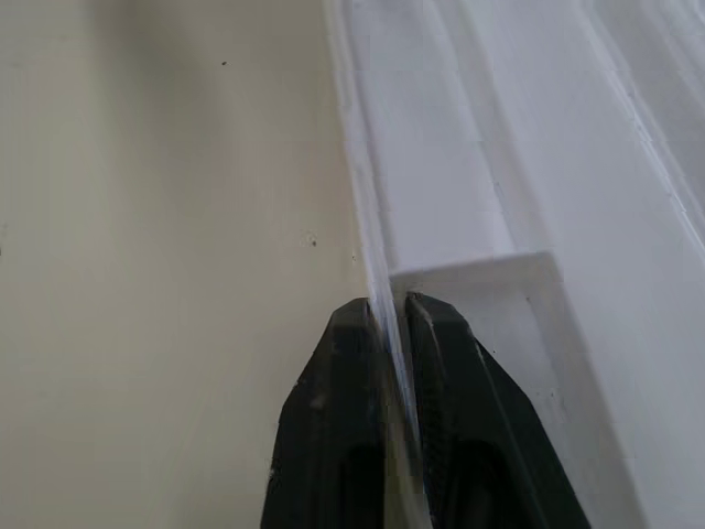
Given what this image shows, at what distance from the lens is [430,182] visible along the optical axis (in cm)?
11.0

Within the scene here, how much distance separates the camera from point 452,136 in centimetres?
11.6

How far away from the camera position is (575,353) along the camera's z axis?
3.71 inches

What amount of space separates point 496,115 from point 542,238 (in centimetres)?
3.8

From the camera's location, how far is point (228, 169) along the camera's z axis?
0.115 metres

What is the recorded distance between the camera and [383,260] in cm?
10.0

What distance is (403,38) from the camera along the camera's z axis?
12.8cm

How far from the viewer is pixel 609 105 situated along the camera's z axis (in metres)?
0.120

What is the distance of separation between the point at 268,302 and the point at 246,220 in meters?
0.023

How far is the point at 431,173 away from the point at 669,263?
6.1 centimetres

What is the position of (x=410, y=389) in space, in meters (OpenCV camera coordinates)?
(0.013, 0.025, 0.086)

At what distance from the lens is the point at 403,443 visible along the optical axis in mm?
83

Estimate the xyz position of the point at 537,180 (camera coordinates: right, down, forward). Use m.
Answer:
(0.049, -0.022, 0.112)

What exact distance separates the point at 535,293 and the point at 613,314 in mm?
18

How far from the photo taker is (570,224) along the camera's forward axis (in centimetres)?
10.6

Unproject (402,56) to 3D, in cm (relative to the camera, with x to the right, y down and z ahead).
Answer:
(1.6, -6.0, 12.5)

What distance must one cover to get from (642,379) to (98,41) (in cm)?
17.5

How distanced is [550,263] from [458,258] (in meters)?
0.022
